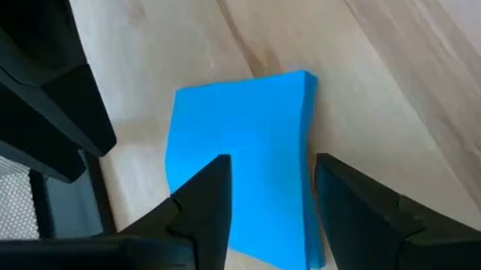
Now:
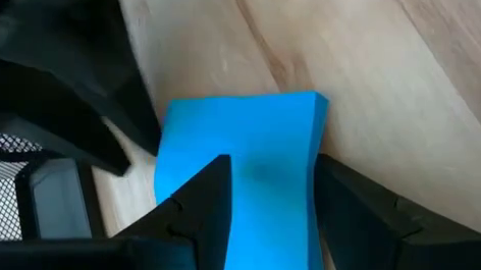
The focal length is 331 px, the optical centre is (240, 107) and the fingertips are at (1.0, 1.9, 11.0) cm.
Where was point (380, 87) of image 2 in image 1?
[336, 76]
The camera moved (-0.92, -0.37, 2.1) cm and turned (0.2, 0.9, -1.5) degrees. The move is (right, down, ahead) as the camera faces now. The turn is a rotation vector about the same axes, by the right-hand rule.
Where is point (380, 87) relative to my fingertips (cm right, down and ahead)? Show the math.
Match in image 1: (336, 76)
Lens distortion: small
Corrected for the turn = (336, 76) rotated by (-0.2, -0.9, 1.5) degrees = (331, 80)
Shift in x = 331 - 380 = -49 px
Pixels from centre = 331 - 240 = 91 px
Depth = (focal length × move right - pixels from centre × move ahead) / shift = (331 × (-0.92) - 91 × 2.1) / (-49) = (-304.52 - 191.1) / (-49) = -495.62 / (-49) = 10.1 cm
Right of the camera = (x - centre x) × depth / focal length = (380 - 240) × 10.1 / 331 = 4.3 cm
Down from the camera = (y - centre y) × depth / focal length = (87 - 107) × 10.1 / 331 = -0.6 cm
From the fingertips = (right, down, depth) - fingertips = (4.3, -0.6, 10.1) - (1.0, 1.9, 11.0) = (3.3, -2.5, -0.9) cm
Is that point where the fingertips would close? no
